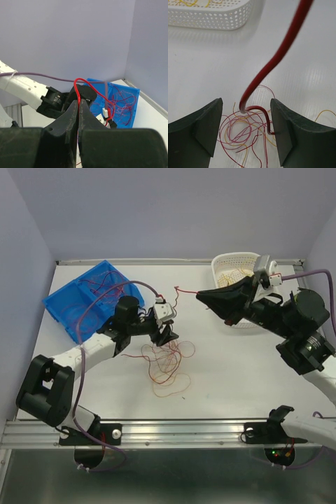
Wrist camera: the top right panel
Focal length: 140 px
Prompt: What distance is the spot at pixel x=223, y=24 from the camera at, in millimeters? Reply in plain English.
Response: The distance between the lens and the spot at pixel x=223, y=24 is 339 millimeters.

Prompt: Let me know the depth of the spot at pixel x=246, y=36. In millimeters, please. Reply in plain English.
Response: Relative to the camera, the spot at pixel x=246, y=36 sits at a depth of 363 millimeters.

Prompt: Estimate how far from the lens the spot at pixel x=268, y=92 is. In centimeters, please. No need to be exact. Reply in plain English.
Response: From the viewpoint of this photo, the spot at pixel x=268, y=92 is 30 centimeters away.

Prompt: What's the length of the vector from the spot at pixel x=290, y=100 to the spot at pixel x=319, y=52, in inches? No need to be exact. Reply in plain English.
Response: The distance of the spot at pixel x=290, y=100 from the spot at pixel x=319, y=52 is about 6 inches.

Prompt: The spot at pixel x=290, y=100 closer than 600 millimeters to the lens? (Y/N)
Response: Y

